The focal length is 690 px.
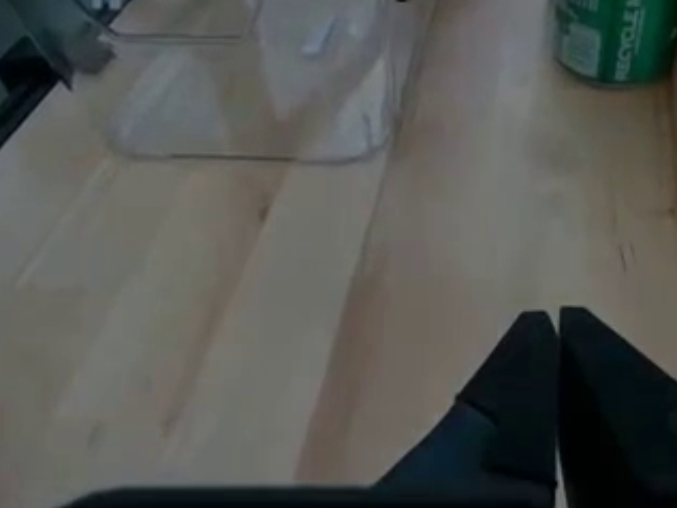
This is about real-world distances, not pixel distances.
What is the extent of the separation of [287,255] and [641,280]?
14.5 centimetres

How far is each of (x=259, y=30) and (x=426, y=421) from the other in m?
0.162

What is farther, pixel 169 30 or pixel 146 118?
pixel 146 118

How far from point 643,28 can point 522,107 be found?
2.73 inches

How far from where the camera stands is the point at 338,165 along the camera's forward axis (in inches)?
12.98

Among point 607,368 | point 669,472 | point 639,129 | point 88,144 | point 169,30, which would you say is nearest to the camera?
point 669,472

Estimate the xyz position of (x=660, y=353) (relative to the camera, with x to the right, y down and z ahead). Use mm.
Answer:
(116, 36, 236)

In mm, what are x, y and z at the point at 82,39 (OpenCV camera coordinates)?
(-103, -88, 303)

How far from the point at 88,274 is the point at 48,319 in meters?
0.024

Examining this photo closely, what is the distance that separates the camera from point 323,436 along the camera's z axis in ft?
0.791

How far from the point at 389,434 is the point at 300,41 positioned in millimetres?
155

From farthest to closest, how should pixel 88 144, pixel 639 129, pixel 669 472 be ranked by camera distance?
pixel 88 144
pixel 639 129
pixel 669 472

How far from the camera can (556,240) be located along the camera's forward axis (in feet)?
0.912

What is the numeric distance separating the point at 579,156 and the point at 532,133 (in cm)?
2.7

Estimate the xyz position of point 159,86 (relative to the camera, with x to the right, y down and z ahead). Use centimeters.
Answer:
(-7.6, -7.3, 31.7)

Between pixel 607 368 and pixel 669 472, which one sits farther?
pixel 607 368

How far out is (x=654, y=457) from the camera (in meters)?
0.058

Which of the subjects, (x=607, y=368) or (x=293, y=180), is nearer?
(x=607, y=368)

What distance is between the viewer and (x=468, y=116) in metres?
0.339

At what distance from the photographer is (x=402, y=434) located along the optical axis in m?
0.236

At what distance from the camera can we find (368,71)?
0.965 ft

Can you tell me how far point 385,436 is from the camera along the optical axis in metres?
0.237

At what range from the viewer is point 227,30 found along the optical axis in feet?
0.926
